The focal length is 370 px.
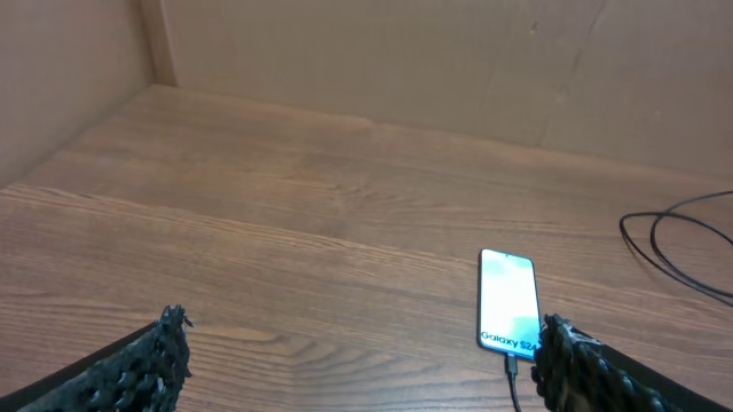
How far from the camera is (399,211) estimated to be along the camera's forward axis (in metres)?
0.597

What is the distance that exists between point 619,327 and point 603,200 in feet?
0.948

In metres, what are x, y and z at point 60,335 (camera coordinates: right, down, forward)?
(-0.325, 0.137, 0.389)

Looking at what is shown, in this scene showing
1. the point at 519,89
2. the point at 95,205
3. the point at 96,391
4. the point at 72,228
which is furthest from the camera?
the point at 519,89

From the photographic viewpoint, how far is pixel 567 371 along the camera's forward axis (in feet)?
0.273

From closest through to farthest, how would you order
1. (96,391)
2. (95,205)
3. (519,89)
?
1. (96,391)
2. (95,205)
3. (519,89)

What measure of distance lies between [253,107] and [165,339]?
0.787 metres

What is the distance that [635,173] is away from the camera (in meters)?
0.769

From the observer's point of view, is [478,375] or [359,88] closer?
[478,375]

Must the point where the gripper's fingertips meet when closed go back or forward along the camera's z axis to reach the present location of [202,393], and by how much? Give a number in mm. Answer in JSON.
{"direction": "forward", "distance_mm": 268}

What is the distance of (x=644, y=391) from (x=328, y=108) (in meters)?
0.810

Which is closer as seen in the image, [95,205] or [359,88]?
[95,205]

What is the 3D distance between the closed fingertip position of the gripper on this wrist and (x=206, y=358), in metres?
0.360

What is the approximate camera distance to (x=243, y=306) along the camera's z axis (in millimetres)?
439

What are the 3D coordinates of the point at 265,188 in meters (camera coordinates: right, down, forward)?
(-0.166, -0.030, 0.604)

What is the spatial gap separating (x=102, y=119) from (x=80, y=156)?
142 mm

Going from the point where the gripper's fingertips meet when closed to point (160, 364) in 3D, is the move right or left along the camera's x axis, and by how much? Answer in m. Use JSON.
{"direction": "left", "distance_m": 0.046}

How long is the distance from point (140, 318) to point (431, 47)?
649mm

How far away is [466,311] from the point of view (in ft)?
1.530

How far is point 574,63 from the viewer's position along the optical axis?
2.302ft

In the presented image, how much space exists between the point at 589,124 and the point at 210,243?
759 mm

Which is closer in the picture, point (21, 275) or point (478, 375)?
point (478, 375)

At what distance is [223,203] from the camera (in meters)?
0.567

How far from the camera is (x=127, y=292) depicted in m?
0.436

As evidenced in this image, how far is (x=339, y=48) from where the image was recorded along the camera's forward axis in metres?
0.739

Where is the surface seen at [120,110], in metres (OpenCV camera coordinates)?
(-0.494, -0.193, 0.739)

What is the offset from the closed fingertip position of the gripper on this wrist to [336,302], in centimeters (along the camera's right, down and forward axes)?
(-3.7, 8.4, 36.1)
